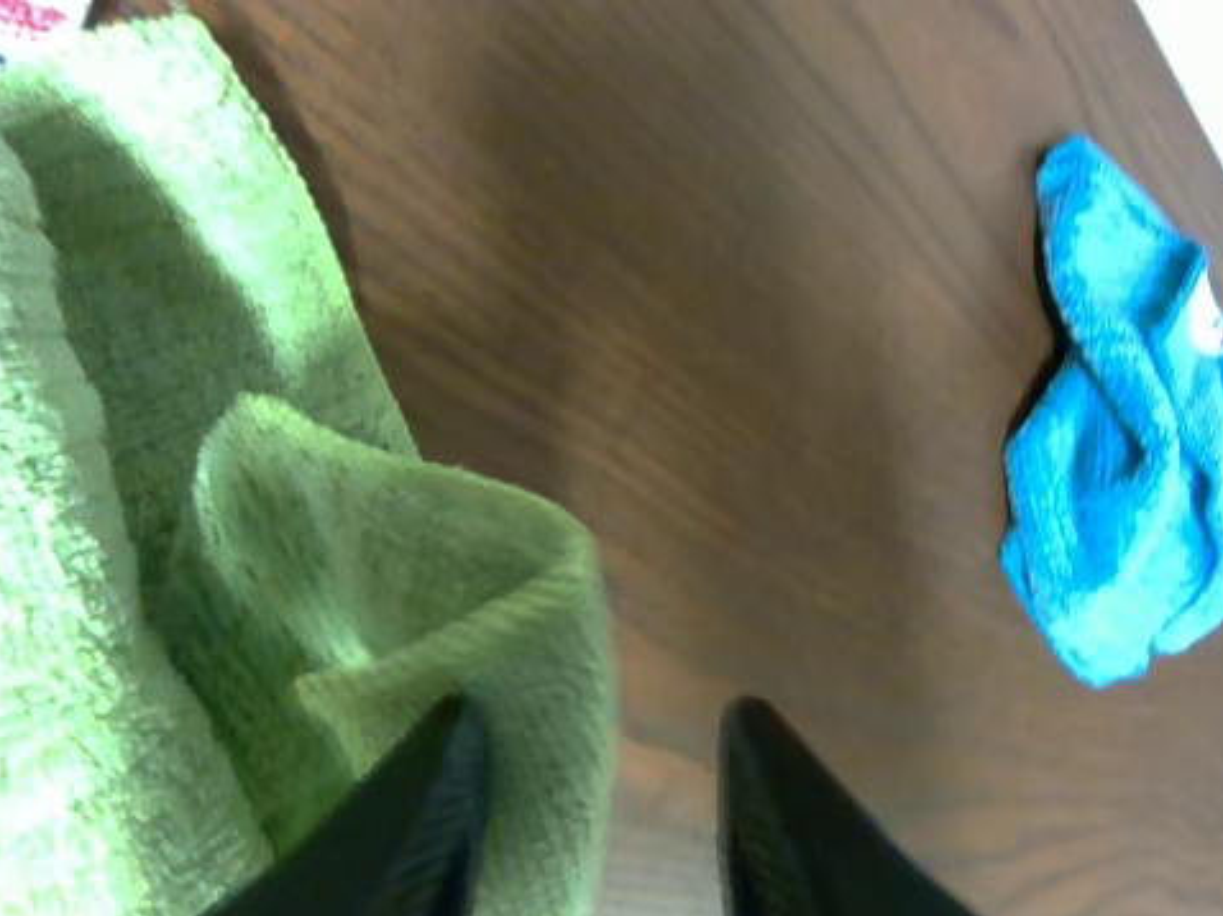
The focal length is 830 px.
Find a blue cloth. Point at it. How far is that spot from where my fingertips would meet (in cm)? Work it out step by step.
Where the fingertips would meet: pixel (597, 761), depth ≈ 9.5 cm
Blue cloth: pixel (1132, 456), depth ≈ 28.5 cm
Ahead = object depth − fingertip depth = 28.5 − 9.5 = 19.0 cm
Right of the fingertips ≈ 18.5 cm
Down from the fingertips ≈ -3.5 cm
Distance = √(ahead² + right² + down²) = √(19.0² + 18.5² + (-3.5)²) = 26.7 cm
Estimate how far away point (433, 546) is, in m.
0.112
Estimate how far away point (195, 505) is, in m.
0.144
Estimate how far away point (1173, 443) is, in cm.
27.6
